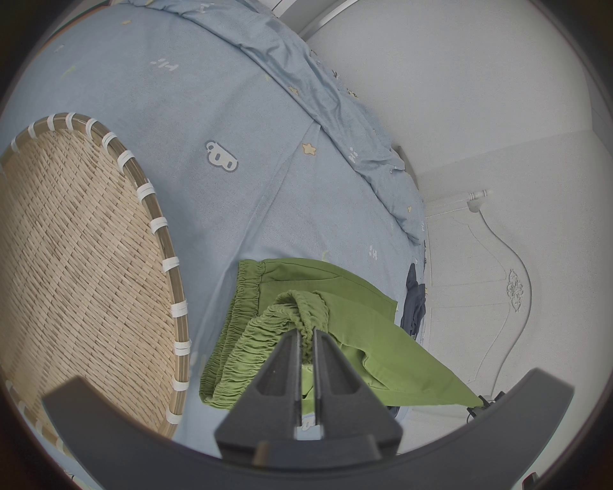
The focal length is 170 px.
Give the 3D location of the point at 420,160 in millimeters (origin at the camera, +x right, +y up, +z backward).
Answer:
(1071, 801, -1260)

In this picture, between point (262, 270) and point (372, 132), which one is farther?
point (372, 132)

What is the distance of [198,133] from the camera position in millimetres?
171

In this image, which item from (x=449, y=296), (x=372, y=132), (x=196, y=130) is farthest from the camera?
(x=449, y=296)

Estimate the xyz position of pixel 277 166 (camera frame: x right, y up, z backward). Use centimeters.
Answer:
(-4.7, 13.2, -25.7)

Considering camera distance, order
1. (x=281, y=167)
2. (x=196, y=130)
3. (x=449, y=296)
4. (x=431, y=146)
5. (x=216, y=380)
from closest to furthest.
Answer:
(x=216, y=380) < (x=196, y=130) < (x=281, y=167) < (x=449, y=296) < (x=431, y=146)

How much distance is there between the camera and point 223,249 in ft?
0.593

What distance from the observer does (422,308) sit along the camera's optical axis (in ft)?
2.337

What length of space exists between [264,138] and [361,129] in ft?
1.089

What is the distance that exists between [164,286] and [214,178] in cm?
13.8

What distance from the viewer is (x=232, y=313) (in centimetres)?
16.5

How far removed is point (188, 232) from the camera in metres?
0.156

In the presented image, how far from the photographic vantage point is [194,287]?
15.1 centimetres

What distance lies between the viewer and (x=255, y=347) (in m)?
0.111

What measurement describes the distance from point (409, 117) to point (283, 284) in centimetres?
157.0

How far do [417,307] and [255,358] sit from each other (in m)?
0.818

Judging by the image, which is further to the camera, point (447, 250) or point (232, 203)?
point (447, 250)

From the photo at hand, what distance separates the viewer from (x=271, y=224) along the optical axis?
0.233m

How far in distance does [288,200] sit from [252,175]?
0.068m

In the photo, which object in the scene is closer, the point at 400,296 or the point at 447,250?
the point at 400,296

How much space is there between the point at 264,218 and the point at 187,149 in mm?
138

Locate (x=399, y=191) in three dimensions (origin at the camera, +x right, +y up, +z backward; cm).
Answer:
(36.5, 21.1, -57.8)

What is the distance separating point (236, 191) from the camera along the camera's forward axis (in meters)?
0.203
